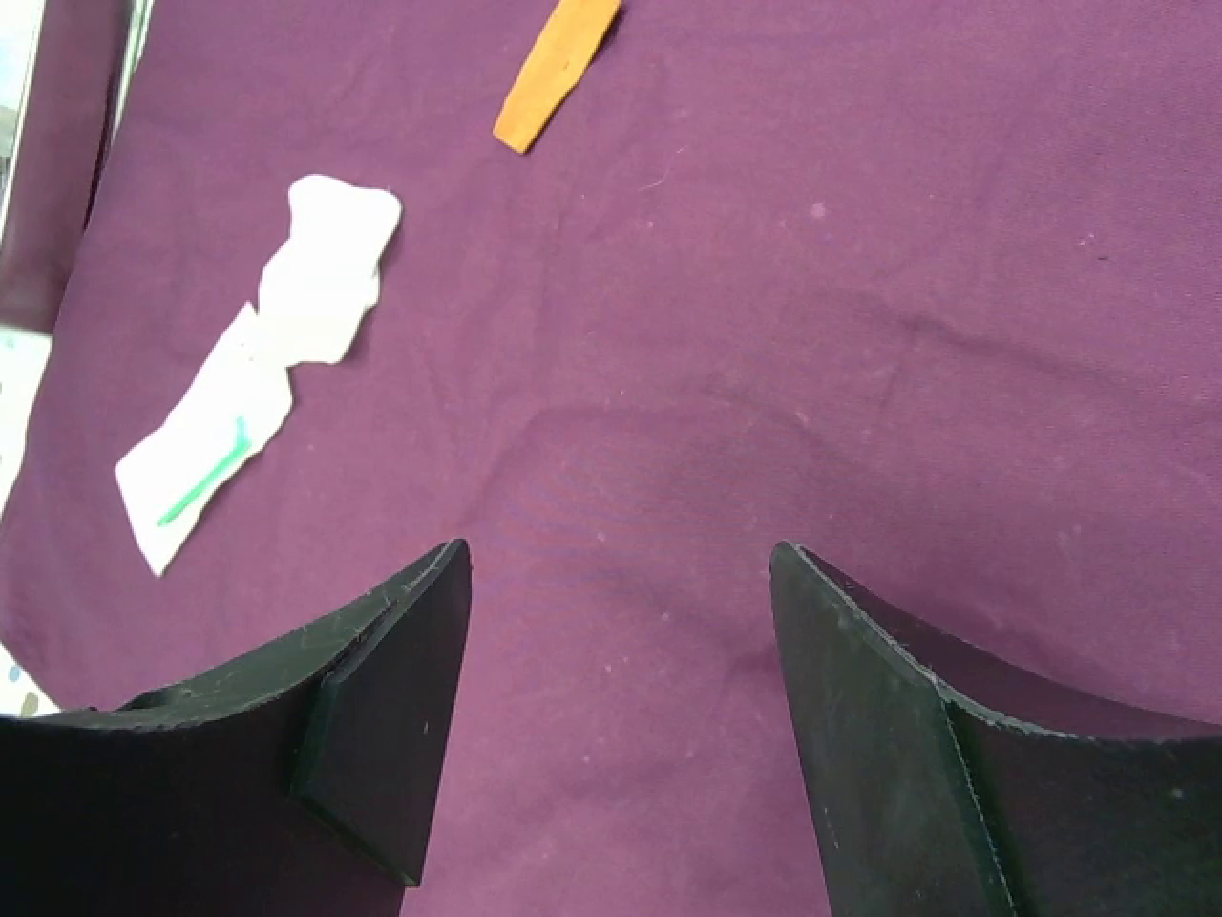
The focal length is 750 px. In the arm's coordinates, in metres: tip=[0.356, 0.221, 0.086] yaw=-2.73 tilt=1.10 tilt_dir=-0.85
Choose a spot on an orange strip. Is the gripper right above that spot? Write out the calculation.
Orange strip: pixel (575, 29)
Where the gripper would land: (747, 564)
Gap right in the image ≈ -0.052 m
Gap up in the image ≈ 0.176 m
Image right, in the arm's axes = (cos(yaw), sin(yaw)) = (cos(-2.73), sin(-2.73)) = (-0.916, -0.400)
Image up, in the arm's axes = (-sin(yaw), cos(yaw)) = (0.400, -0.916)
Move = gap right × image right + gap up × image up = -0.052 × (-0.916, -0.400) + 0.176 × (0.400, -0.916) = (0.118, -0.140) m
New position = tip + move = (0.356, 0.221) + (0.118, -0.140) = (0.474, 0.081) m
Distance to move = √(0.118² + (-0.140)²) = 0.183 m
Lined up (within 0.02 m)? 0.183 ≥ 0.02, so no
